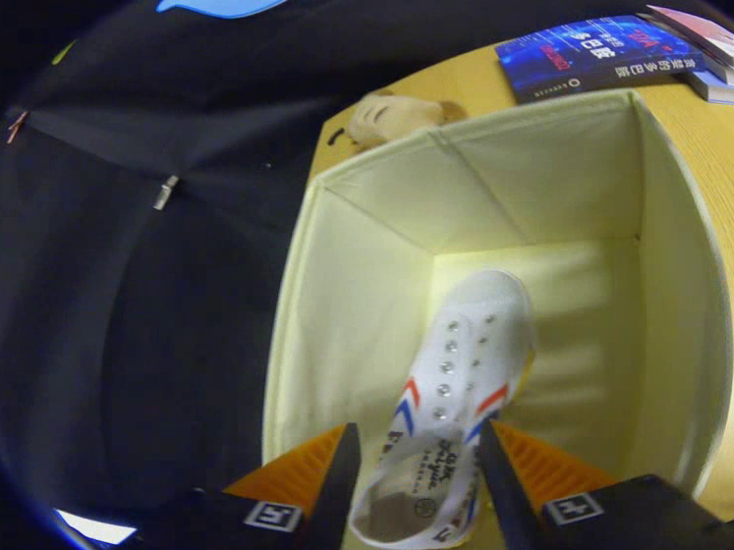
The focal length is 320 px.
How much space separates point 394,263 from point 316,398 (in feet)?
0.44

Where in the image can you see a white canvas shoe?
(460, 365)

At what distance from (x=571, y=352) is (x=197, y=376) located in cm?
80.9

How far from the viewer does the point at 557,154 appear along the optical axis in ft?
0.43

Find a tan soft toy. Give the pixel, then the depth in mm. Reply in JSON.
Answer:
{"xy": [391, 115], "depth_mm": 374}

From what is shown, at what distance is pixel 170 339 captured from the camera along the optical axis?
689 mm

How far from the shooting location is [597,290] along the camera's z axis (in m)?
0.20

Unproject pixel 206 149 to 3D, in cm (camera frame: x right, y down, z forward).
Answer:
(-45.6, -40.0, 75.4)

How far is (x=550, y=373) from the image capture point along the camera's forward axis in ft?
0.68

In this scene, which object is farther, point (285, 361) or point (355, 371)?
point (355, 371)

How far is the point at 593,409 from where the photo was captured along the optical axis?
0.17m

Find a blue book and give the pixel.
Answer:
(596, 57)

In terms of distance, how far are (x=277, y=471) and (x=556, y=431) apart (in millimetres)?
206

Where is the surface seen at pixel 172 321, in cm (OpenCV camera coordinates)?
(-50.0, 12.0, 70.4)

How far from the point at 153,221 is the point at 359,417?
0.82m

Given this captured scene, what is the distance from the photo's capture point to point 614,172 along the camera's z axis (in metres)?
0.13

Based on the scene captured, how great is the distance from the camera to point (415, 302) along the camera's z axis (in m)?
0.28

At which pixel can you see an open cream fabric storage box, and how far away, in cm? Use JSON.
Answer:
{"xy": [361, 307], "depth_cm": 22.4}

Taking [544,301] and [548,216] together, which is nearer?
[548,216]

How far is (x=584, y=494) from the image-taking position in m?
0.05
